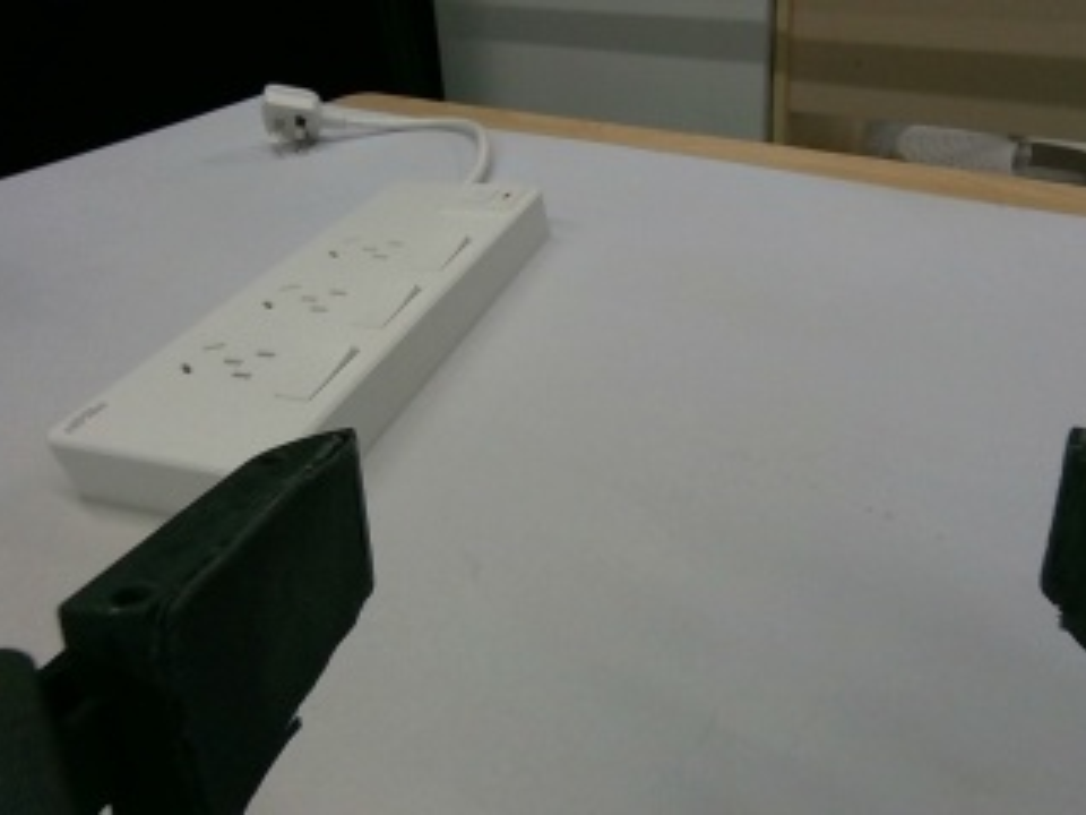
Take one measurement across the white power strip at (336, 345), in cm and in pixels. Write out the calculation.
Actual size ≈ 21.4 cm
Opposite edges: (120, 502), (541, 198)
Size in the image = √((541 − 120)² + (502 − 198)²) = 519 px
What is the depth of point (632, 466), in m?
0.235
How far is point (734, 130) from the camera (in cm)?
153.7
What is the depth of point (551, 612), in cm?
19.2
